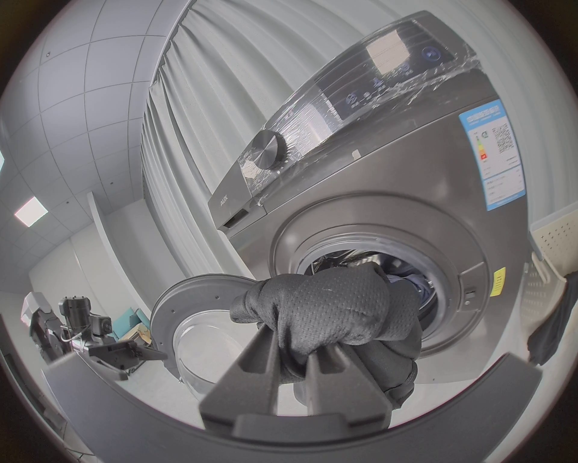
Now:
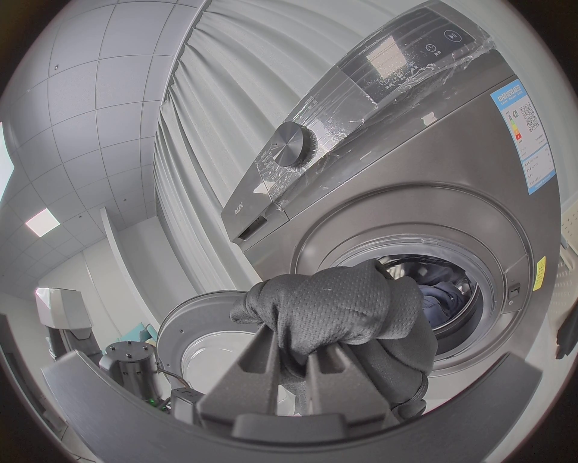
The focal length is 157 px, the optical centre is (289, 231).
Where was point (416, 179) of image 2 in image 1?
[373, 188]
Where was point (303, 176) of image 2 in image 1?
[278, 178]
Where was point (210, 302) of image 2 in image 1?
[199, 284]
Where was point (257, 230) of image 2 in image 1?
[240, 220]
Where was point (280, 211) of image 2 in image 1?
[259, 206]
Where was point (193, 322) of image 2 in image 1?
[184, 303]
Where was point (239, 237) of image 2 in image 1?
[225, 225]
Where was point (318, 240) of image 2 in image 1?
[292, 233]
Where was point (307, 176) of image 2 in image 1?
[281, 178]
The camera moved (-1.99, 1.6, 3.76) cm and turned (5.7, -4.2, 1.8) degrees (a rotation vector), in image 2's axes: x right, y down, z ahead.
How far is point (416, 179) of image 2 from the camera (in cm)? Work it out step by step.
In image 1: (373, 188)
Lens distortion: too large to triangulate
Depth by eye ≈ 13.3 cm
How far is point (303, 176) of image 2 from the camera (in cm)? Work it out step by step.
In image 1: (278, 178)
Lens distortion: small
Corrected for the turn = (278, 178) rotated by (-5.7, 4.2, -1.8) degrees = (288, 195)
Parallax in y = 195 - 176 = 19 px
Pixels from centre = 195 - 231 = -36 px
Depth = (focal length · move down - pixels from centre · move ahead) / parallax = (157 · 1.6 - (-36) · 3.76) / 19 = (251.2 - (-135.36)) / 19 = 386.56 / 19 = 20.3 cm
